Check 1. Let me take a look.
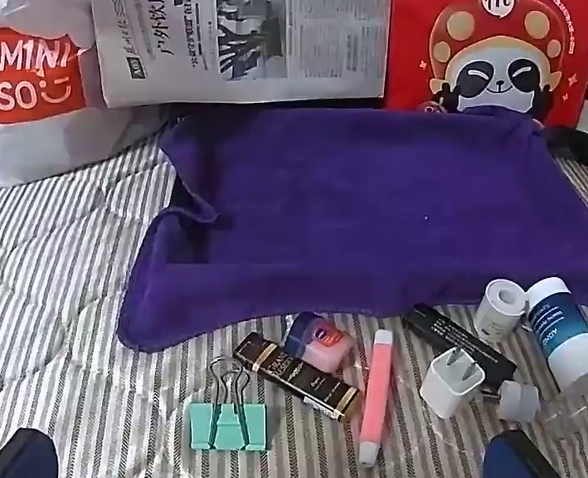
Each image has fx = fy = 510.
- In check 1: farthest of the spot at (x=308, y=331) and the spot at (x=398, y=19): the spot at (x=398, y=19)
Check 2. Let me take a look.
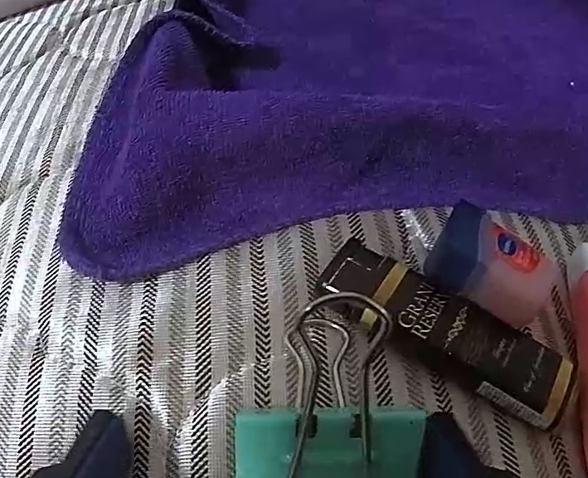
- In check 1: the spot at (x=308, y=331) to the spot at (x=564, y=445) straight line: 0.173 m
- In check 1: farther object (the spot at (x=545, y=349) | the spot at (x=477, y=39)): the spot at (x=477, y=39)
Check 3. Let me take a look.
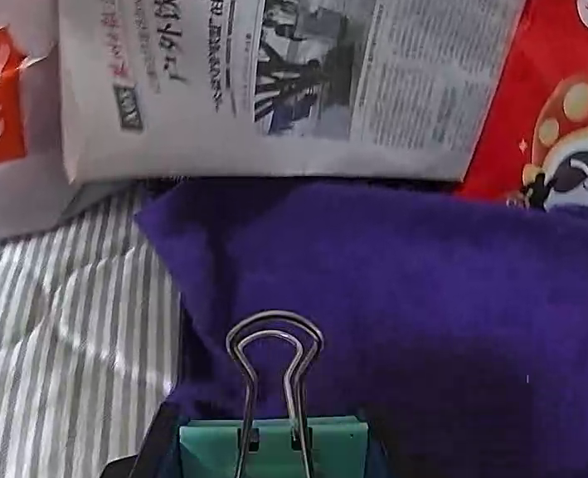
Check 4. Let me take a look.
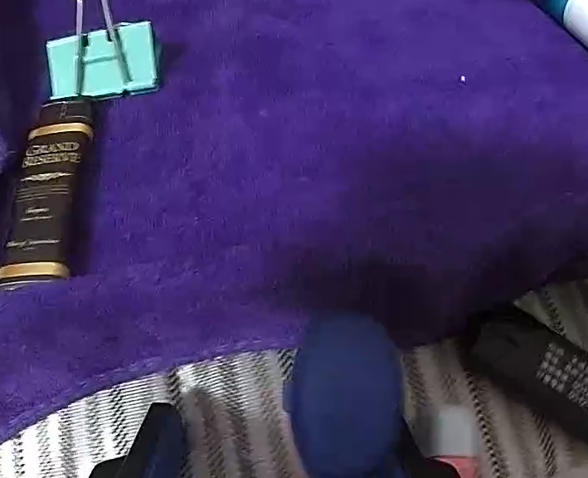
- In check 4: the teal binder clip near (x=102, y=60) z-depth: 0.174 m
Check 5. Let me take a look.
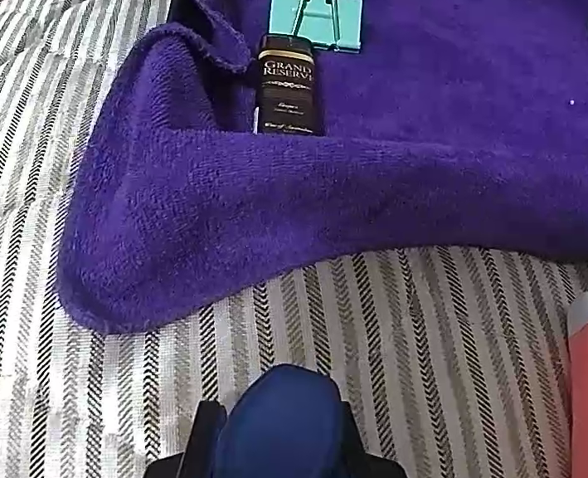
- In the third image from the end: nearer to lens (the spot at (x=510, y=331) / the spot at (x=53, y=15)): the spot at (x=53, y=15)
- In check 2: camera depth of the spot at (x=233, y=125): 0.140 m
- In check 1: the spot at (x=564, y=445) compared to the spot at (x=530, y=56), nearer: the spot at (x=564, y=445)
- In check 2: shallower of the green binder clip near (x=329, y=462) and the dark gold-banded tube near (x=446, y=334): the green binder clip
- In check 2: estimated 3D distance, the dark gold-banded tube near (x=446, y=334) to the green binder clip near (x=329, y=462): 0.046 m
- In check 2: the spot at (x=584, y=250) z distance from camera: 0.146 m
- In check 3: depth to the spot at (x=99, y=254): 0.288 m
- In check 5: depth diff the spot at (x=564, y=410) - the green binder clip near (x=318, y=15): -0.078 m
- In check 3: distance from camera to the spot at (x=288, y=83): 0.269 m
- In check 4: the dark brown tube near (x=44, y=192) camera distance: 0.145 m
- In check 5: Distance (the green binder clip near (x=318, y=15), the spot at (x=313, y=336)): 0.149 m
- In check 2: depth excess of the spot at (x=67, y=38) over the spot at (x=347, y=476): 0.147 m
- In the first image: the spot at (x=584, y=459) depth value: 0.249 m
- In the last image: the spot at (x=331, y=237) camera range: 0.155 m
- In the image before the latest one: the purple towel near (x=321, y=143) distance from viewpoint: 0.166 m
